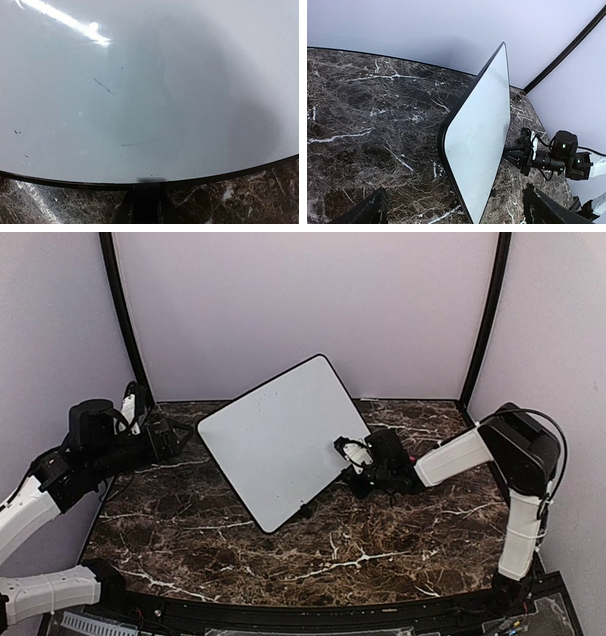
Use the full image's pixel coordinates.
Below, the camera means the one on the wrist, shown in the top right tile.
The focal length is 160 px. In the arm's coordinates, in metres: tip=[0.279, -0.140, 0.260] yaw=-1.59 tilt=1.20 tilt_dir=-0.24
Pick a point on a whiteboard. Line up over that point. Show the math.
Whiteboard: at (482, 140)
Where the gripper would land: (393, 214)
Offset right in the image ≈ 0.097 m
Offset up in the image ≈ 0.114 m
Image right, in the arm's axes = (cos(yaw), sin(yaw)) = (cos(-1.59), sin(-1.59)) = (-0.019, -1.000)
Image up, in the arm's axes = (-sin(yaw), cos(yaw)) = (1.000, -0.019)
Move = offset right * image right + offset up * image up = 0.097 * (-0.019, -1.000) + 0.114 * (1.000, -0.019) = (0.112, -0.099) m
Target = tip + move = (0.279, -0.140) + (0.112, -0.099) = (0.391, -0.239) m
Length of the move = sqrt(0.112^2 + (-0.099)^2) = 0.149 m
Lined up before moving (within 0.02 m)? 0.149 >= 0.02, so no
